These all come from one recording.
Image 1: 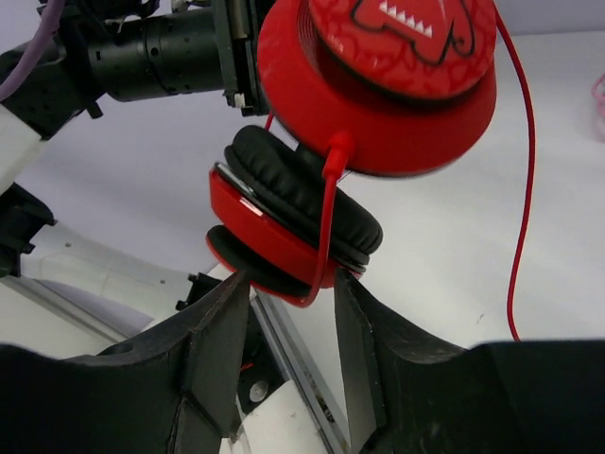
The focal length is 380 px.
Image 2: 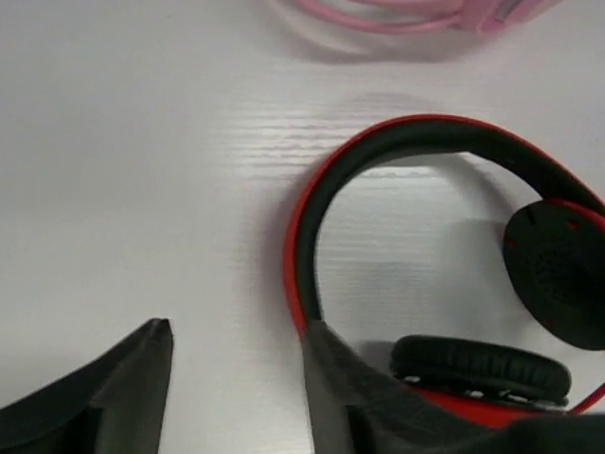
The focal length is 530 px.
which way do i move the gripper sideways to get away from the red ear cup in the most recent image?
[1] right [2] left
2
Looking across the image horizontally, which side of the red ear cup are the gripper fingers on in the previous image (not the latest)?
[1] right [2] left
2
